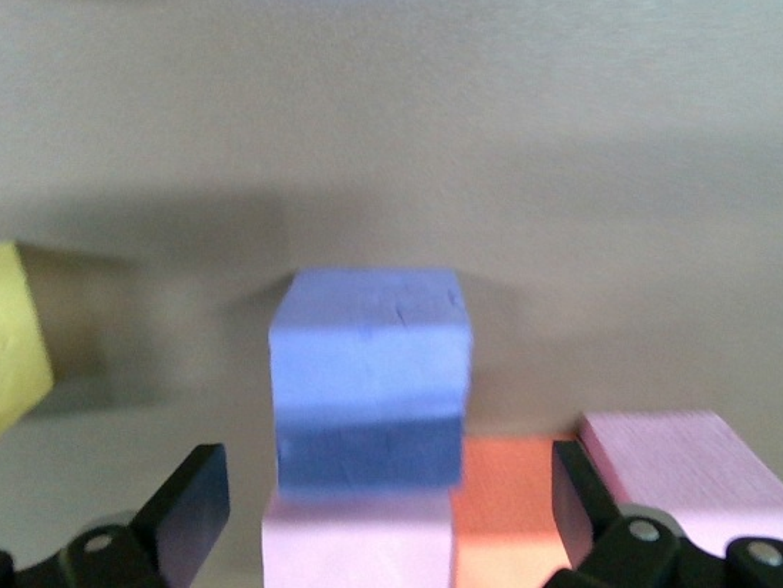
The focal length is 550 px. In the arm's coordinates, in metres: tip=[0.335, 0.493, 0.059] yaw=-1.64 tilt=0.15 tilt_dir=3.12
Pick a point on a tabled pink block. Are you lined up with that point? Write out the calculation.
Tabled pink block: pixel (388, 541)
Going straight down, the gripper lands at: (392, 434)
Gap right in the image ≈ -0.002 m
Gap up in the image ≈ -0.038 m
Image right, in the arm's axes = (cos(yaw), sin(yaw)) = (cos(-1.64), sin(-1.64)) = (-0.069, -0.998)
Image up, in the arm's axes = (-sin(yaw), cos(yaw)) = (0.998, -0.069)
Move = gap right × image right + gap up × image up = -0.002 × (-0.069, -0.998) + (-0.038) × (0.998, -0.069) = (-0.038, 0.005) m
New position = tip + move = (0.335, 0.493) + (-0.038, 0.005) = (0.297, 0.498) m
Distance to move = √((-0.038)² + 0.005²) = 0.038 m
Lined up (within 0.02 m)? 0.038 ≥ 0.02, so no
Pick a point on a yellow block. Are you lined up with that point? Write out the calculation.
Yellow block: pixel (12, 377)
Going straight down, the gripper lands at: (392, 434)
Gap right in the image ≈ -0.139 m
Gap up in the image ≈ 0.005 m
Image right, in the arm's axes = (cos(yaw), sin(yaw)) = (cos(-1.64), sin(-1.64)) = (-0.069, -0.998)
Image up, in the arm's axes = (-sin(yaw), cos(yaw)) = (0.998, -0.069)
Move = gap right × image right + gap up × image up = -0.139 × (-0.069, -0.998) + 0.005 × (0.998, -0.069) = (0.015, 0.138) m
New position = tip + move = (0.335, 0.493) + (0.015, 0.138) = (0.350, 0.631) m
Distance to move = √(0.015² + 0.138²) = 0.139 m
Lined up (within 0.02 m)? 0.139 ≥ 0.02, so no
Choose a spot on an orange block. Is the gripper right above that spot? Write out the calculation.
Orange block: pixel (508, 544)
Going straight down, the gripper lands at: (392, 434)
Gap right in the image ≈ 0.037 m
Gap up in the image ≈ -0.046 m
Image right, in the arm's axes = (cos(yaw), sin(yaw)) = (cos(-1.64), sin(-1.64)) = (-0.069, -0.998)
Image up, in the arm's axes = (-sin(yaw), cos(yaw)) = (0.998, -0.069)
Move = gap right × image right + gap up × image up = 0.037 × (-0.069, -0.998) + (-0.046) × (0.998, -0.069) = (-0.048, -0.034) m
New position = tip + move = (0.335, 0.493) + (-0.048, -0.034) = (0.287, 0.459) m
Distance to move = √((-0.048)² + (-0.034)²) = 0.059 m
Lined up (within 0.02 m)? 0.059 ≥ 0.02, so no
